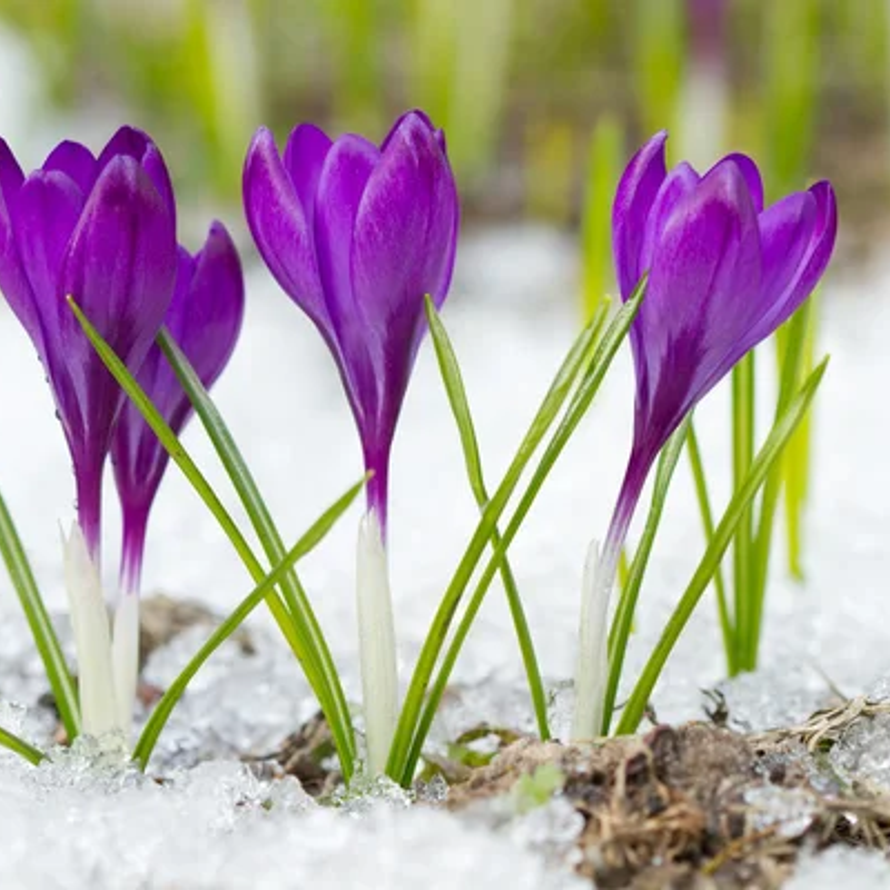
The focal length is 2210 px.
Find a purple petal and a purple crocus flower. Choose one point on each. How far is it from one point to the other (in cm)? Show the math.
Purple petal: at (401, 256), depth: about 34.9 cm
Purple crocus flower: at (87, 265), depth: about 35.0 cm
Difference in the image plane: about 5.0 cm
Depth difference = 35.0 - 34.9 = 0.1 cm
Straight-line distance = sqrt(difference in the image plane^2 + depth difference^2) = sqrt(5.0^2 + 0.1^2) = 5.0 cm
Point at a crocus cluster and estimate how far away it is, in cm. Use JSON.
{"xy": [363, 319], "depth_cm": 35.8}
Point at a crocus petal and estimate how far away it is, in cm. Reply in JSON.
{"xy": [112, 299], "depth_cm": 35.3}
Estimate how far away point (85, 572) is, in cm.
37.6
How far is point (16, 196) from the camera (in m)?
0.354
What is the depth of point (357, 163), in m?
0.353
